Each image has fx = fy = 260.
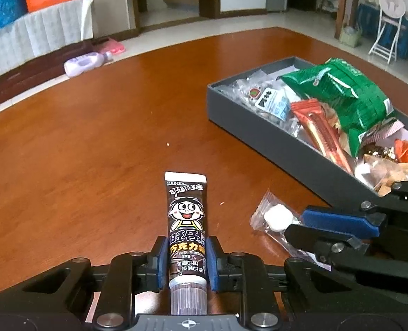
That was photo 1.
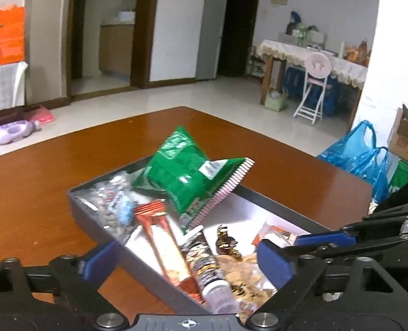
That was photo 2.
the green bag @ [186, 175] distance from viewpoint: 299 mm
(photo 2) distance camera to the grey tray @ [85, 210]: 263 mm
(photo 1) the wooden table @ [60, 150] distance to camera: 275 mm
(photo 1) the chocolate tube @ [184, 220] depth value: 173 mm
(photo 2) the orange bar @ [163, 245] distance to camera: 267 mm
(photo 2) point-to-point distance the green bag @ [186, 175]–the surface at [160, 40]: 2841 mm
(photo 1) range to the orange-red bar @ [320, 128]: 253 mm
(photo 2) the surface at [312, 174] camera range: 498 mm
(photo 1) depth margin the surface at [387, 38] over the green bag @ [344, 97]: 1963 mm
